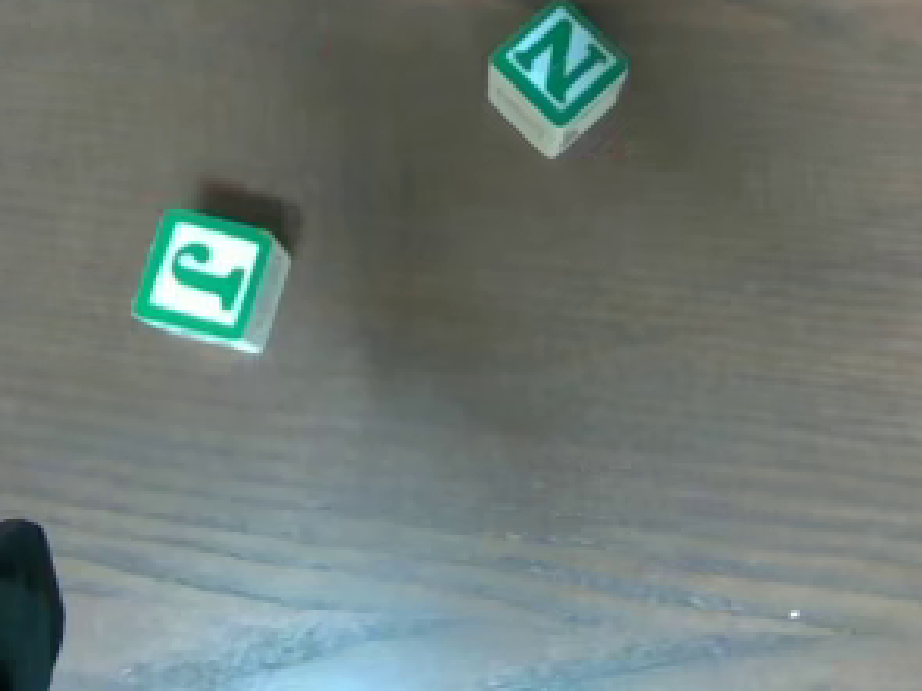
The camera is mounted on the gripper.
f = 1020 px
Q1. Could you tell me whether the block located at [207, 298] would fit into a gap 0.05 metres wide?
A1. yes

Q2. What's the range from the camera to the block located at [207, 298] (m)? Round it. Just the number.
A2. 0.26

